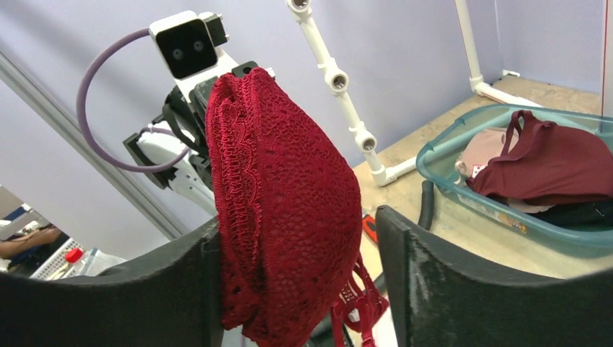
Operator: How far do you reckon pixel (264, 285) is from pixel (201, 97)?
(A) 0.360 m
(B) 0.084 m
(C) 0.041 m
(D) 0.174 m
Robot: D
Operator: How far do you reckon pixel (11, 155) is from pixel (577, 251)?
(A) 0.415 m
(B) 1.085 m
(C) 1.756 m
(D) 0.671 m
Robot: B
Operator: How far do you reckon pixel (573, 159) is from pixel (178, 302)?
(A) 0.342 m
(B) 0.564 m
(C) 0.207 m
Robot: B
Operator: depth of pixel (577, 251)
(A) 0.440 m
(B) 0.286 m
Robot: A
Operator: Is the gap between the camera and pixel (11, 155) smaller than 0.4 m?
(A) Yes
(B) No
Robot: B
